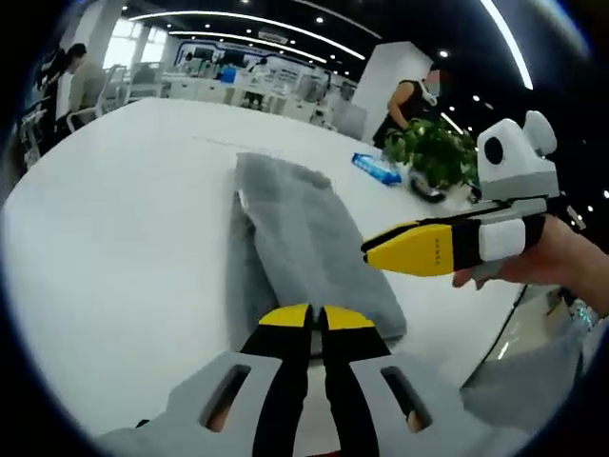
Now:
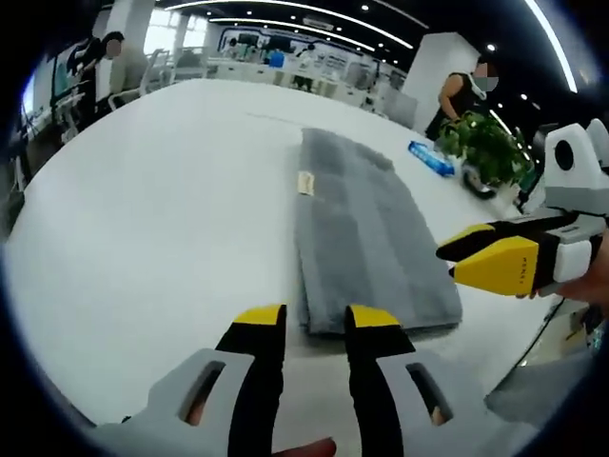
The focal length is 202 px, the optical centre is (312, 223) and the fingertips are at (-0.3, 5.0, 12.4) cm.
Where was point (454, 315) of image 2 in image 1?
[398, 327]
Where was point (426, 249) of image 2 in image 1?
[361, 264]
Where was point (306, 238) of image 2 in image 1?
[236, 264]
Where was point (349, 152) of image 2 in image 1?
[284, 174]
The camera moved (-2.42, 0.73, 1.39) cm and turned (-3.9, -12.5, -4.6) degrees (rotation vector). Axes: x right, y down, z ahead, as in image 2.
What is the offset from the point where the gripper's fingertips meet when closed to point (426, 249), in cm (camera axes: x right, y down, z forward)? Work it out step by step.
In image 1: (361, 264)
Lens distortion: too large to triangulate
Estimated depth ≈ 22.0 cm
Right of the camera ≈ 14.1 cm
Down from the camera ≈ 3.2 cm
Offset = (right, down, depth) - fingertips = (14.1, 3.2, 22.0) - (-0.3, 5.0, 12.4) = (14.4, -1.8, 9.6) cm
Between the fingers? no
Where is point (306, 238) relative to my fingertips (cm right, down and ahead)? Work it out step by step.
In image 1: (236, 264)
Lens distortion: too large to triangulate
Estimated depth ≈ 17.7 cm
Right of the camera = (x - centre x) × depth / focal length = (306 - 312) × 17.7 / 202 = -0.5 cm
Down from the camera = (y - centre y) × depth / focal length = (238 - 223) × 17.7 / 202 = 1.3 cm
Offset = (right, down, depth) - fingertips = (-0.5, 1.3, 17.7) - (-0.3, 5.0, 12.4) = (-0.2, -3.7, 5.3) cm
Between the fingers? no
